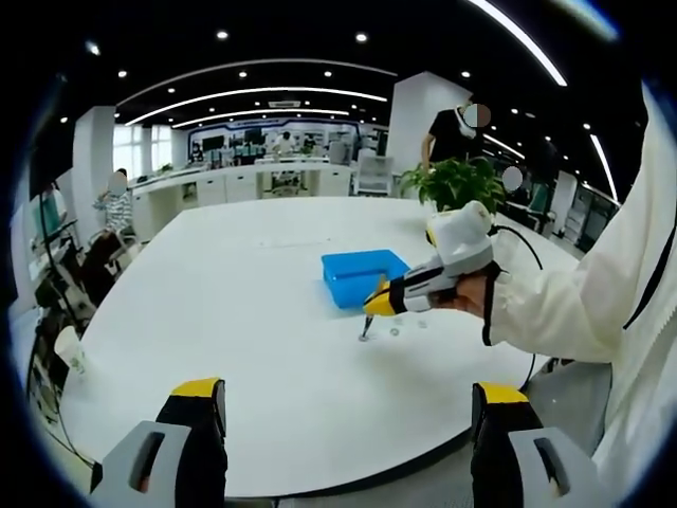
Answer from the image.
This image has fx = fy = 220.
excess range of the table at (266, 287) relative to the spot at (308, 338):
9.9 centimetres.
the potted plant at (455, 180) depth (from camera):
62.3 centimetres.
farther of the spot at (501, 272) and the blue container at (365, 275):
The blue container at (365, 275).
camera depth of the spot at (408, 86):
245.1 centimetres.
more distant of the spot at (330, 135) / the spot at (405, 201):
The spot at (330, 135).
